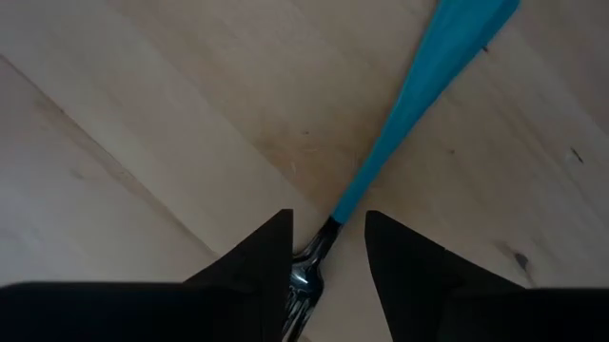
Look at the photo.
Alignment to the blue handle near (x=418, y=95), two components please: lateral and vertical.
31mm right, 44mm up.
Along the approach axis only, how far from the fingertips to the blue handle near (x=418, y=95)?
Approx. 20mm.
